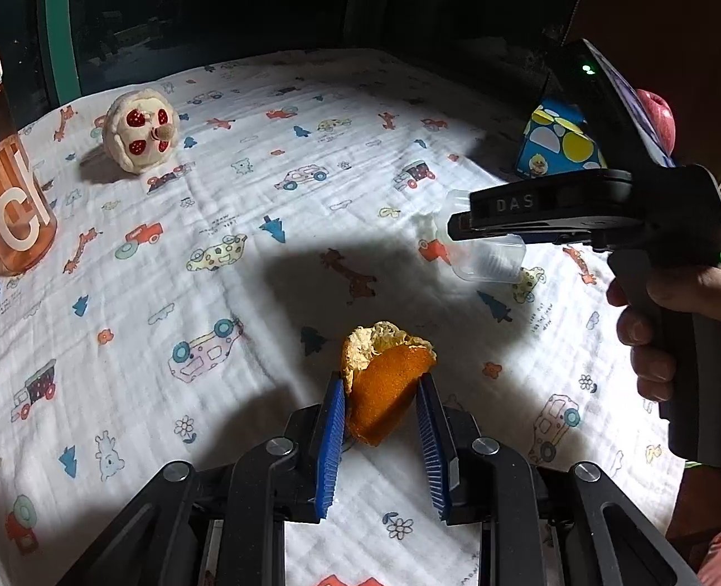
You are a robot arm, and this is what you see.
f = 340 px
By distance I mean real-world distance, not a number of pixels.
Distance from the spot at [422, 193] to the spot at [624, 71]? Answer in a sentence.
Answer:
The spot at [422, 193] lies at a distance from the spot at [624, 71] of about 0.371 metres.
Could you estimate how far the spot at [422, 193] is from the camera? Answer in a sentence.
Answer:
The depth at the spot at [422, 193] is 0.305 metres.
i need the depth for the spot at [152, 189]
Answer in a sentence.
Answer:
The spot at [152, 189] is at a depth of 0.276 metres.
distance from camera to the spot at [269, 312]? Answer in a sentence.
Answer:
The distance between the camera and the spot at [269, 312] comes out to 0.209 metres.
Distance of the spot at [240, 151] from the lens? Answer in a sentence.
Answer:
In this image, the depth of the spot at [240, 151] is roughly 0.323 metres.
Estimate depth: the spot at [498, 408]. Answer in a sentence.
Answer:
The depth at the spot at [498, 408] is 0.184 metres.
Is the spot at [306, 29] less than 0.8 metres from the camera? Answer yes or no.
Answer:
yes
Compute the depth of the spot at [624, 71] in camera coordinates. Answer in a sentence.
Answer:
In this image, the depth of the spot at [624, 71] is roughly 0.290 metres.
